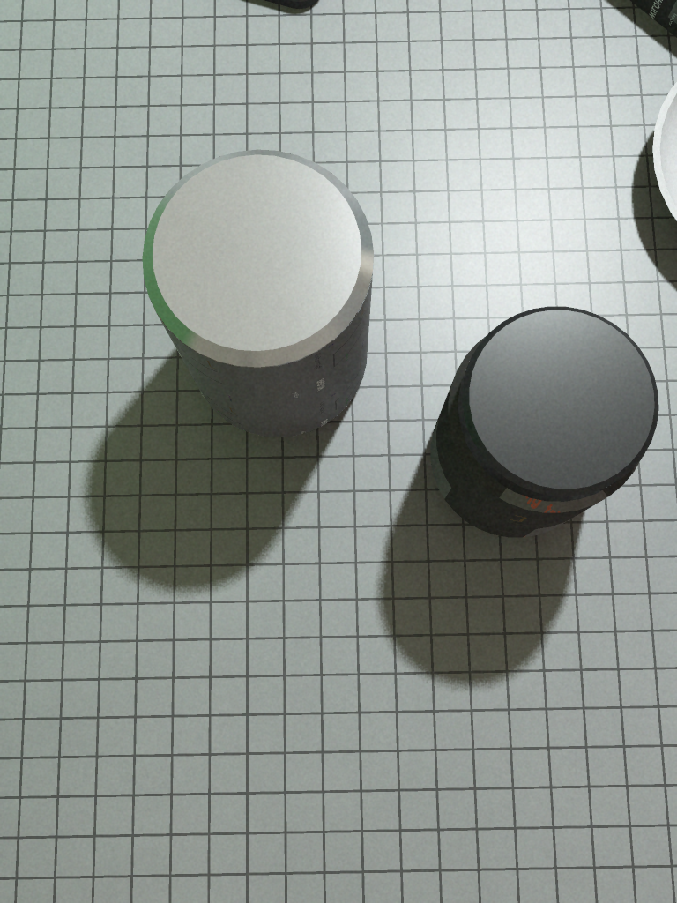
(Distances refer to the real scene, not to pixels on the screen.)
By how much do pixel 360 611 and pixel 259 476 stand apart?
69 mm

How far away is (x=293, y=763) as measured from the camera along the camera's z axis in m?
0.384

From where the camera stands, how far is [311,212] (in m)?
0.312

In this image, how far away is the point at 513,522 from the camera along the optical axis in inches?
14.02

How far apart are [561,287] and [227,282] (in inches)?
6.89

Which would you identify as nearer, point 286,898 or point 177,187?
point 177,187

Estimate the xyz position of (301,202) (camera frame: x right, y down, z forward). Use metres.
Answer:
(-0.012, -0.079, 0.312)

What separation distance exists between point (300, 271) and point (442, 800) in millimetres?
212

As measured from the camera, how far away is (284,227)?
0.311m

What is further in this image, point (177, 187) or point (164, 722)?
point (164, 722)

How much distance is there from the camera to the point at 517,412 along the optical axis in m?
0.311

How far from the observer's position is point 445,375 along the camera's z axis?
16.33 inches

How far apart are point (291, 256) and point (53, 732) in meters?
0.213

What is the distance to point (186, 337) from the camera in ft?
1.004

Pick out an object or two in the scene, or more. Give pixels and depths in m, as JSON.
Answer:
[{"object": "jar", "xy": [543, 421], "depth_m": 0.311}]

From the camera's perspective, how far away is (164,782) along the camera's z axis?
383 millimetres

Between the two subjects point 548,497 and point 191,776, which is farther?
point 191,776

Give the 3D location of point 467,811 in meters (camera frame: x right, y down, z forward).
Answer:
(0.050, 0.139, 0.380)
